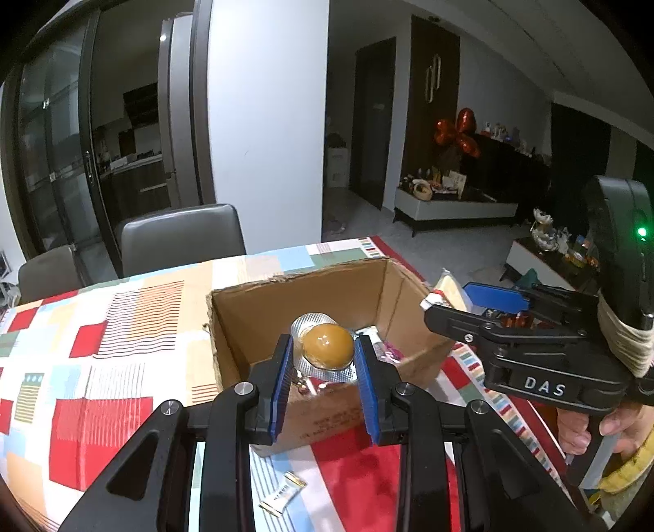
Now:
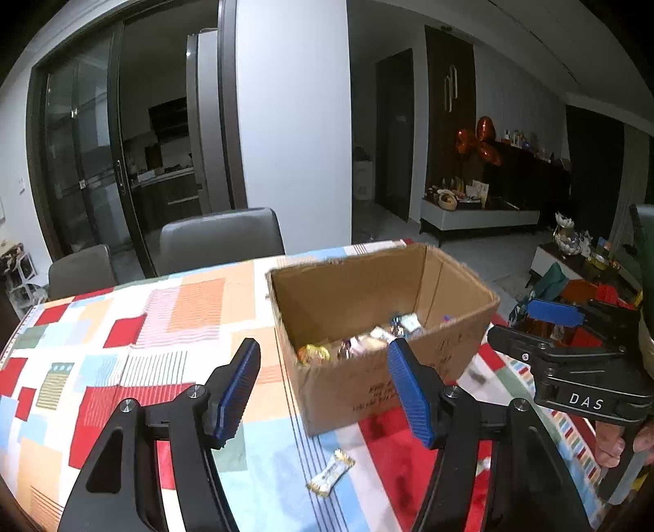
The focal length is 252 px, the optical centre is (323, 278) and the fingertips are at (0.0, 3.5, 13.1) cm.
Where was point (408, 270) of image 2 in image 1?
[366, 284]
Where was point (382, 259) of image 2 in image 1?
[337, 274]
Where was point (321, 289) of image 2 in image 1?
[268, 308]
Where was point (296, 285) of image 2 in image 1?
[242, 305]
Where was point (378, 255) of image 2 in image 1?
[332, 271]
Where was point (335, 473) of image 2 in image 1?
[287, 495]
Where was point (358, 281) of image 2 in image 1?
[310, 297]
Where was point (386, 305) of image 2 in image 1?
[344, 318]
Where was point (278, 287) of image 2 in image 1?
[222, 308]
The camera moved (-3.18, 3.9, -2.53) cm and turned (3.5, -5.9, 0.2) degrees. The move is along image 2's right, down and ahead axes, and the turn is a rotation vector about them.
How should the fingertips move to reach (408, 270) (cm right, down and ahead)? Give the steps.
Match in image 1: (366, 284)
Lens distortion: small
Without the rotation = (366, 284) rotated by (-3.5, 5.9, -0.2) degrees = (394, 300)
Shift in y = 300 - 270 = 30 px
Pixels from centre = 300 - 278 = 22 px
Depth = (focal length * move down - pixels from centre * move ahead) / shift = (252 * 3.9 - 22 * (-2.53)) / 30 = (982.8 - (-55.66)) / 30 = 1038.46 / 30 = 34.6 cm
Right of the camera ~ 12.1 cm
Down from the camera ~ -1.1 cm
Offset = (right, down, depth) - fingertips = (12.1, -1.1, 34.6) - (0.0, 3.5, 13.1) = (12.1, -4.6, 21.5) cm
Between the fingers? no
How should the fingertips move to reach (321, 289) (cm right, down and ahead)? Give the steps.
Match in image 1: (268, 308)
Lens distortion: small
Without the rotation = (268, 308) rotated by (-3.5, 5.9, -0.2) degrees = (294, 323)
Shift in y = 323 - 289 = 34 px
Pixels from centre = 323 - 278 = 45 px
Depth = (focal length * move down - pixels from centre * move ahead) / shift = (252 * 3.9 - 45 * (-2.53)) / 34 = (982.8 - (-113.85)) / 34 = 1096.65 / 34 = 32.3 cm
Right of the camera = (x - centre x) * depth / focal length = (321 - 323) * 32.3 / 252 = -0.3 cm
Down from the camera = (y - centre y) * depth / focal length = (289 - 278) * 32.3 / 252 = 1.4 cm
Offset = (right, down, depth) - fingertips = (-0.3, 1.4, 32.3) - (0.0, 3.5, 13.1) = (-0.3, -2.1, 19.2) cm
Between the fingers? no
